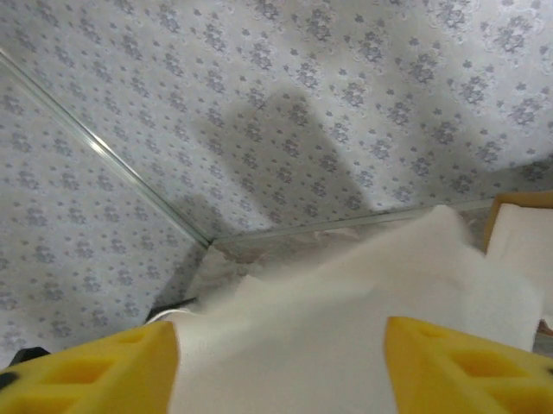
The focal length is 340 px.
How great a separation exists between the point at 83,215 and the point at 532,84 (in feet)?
3.13

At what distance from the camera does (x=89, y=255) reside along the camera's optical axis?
2.752ft

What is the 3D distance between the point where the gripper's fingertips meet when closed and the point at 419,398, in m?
0.04

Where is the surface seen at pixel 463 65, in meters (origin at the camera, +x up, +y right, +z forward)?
(0.213, 0.277, 0.499)

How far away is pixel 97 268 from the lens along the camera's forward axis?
2.787ft

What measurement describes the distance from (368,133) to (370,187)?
14.6 cm

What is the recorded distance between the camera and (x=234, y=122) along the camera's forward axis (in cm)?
71.8

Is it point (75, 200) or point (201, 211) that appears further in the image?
point (201, 211)

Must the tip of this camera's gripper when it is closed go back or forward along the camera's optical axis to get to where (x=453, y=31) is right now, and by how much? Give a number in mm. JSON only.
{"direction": "forward", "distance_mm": 376}

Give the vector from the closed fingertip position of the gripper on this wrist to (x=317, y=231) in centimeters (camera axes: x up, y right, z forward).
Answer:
(-2.5, 9.9, 75.7)

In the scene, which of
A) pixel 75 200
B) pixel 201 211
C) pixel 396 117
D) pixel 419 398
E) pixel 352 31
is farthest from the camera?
pixel 201 211

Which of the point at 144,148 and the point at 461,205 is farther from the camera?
the point at 144,148

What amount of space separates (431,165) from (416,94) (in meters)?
0.16

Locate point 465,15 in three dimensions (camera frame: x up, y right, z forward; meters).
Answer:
(0.260, 0.254, 0.452)

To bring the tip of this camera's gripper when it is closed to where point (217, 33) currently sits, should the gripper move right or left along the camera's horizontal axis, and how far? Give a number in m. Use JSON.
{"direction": "left", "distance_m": 0.105}

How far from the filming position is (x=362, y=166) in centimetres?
70.3

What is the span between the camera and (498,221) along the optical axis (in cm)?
56.1

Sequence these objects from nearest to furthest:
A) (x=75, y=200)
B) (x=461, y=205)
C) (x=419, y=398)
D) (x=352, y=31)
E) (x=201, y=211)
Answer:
1. (x=419, y=398)
2. (x=352, y=31)
3. (x=461, y=205)
4. (x=75, y=200)
5. (x=201, y=211)

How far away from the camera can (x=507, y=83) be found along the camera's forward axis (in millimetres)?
499

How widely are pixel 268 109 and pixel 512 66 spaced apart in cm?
40.1

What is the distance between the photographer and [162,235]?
3.354ft

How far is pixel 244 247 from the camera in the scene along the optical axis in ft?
3.21

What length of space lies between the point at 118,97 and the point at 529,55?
768 millimetres

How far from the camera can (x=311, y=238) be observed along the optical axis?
84.9cm

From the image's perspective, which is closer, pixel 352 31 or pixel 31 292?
pixel 352 31

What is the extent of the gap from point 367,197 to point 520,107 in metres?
0.33

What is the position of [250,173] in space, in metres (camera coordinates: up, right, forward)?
(0.082, -0.067, 0.826)
